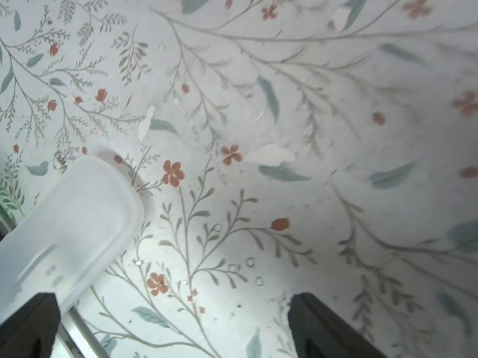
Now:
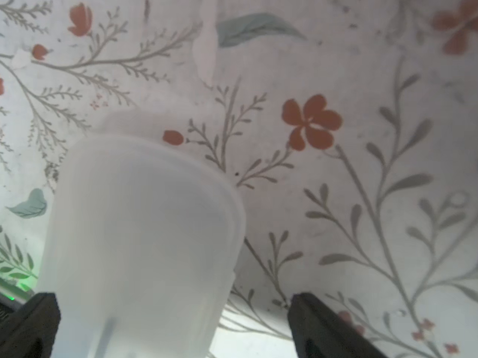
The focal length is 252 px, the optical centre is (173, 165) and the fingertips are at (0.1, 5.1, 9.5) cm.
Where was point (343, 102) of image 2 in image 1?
[186, 169]
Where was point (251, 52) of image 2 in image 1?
[160, 135]
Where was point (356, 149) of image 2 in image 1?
[186, 191]
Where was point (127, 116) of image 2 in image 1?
[103, 142]
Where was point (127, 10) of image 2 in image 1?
[120, 99]
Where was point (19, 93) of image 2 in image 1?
[61, 113]
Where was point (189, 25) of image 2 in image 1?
[141, 115]
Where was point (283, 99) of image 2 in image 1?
[165, 159]
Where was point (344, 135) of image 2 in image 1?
[183, 183]
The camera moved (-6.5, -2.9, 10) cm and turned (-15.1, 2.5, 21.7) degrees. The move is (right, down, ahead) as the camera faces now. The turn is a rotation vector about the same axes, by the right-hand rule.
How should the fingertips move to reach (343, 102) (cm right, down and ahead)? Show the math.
Match in image 1: (186, 169)
Lens distortion: small
With the camera's turn undone = (186, 169) rotated by (15.1, -2.5, -21.7) degrees = (163, 100)
Shift in x = 163 - 343 = -180 px
Pixels from centre = 163 - 173 = -10 px
Depth = (focal length * move right - pixels from centre * move ahead) / shift = (252 * (-6.5) - (-10) * 10) / (-180) = (-1638 - (-100)) / (-180) = -1538 / (-180) = 8.5 cm
Right of the camera = (x - centre x) * depth / focal length = (343 - 173) * 8.5 / 252 = 5.7 cm
Down from the camera = (y - centre y) * depth / focal length = (102 - 165) * 8.5 / 252 = -2.1 cm
From the fingertips = (right, down, depth) - fingertips = (5.7, -2.1, 8.5) - (0.1, 5.1, 9.5) = (5.6, -7.2, -1.0) cm
If I closed now, would that point be between the fingertips? no
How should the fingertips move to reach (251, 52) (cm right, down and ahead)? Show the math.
Match in image 1: (160, 135)
Lens distortion: small
With the camera's turn undone = (160, 135) rotated by (15.1, -2.5, -21.7) degrees = (124, 75)
Shift in x = 124 - 251 = -127 px
Pixels from centre = 124 - 173 = -49 px
Depth = (focal length * move right - pixels from centre * move ahead) / shift = (252 * (-6.5) - (-49) * 10) / (-127) = (-1638 - (-490)) / (-127) = -1148 / (-127) = 9.0 cm
Right of the camera ≈ 2.8 cm
Down from the camera ≈ -3.8 cm
From the fingertips = (right, down, depth) - fingertips = (2.8, -3.8, 9.0) - (0.1, 5.1, 9.5) = (2.7, -8.9, -0.5) cm
If I closed now, would that point be between the fingertips? no
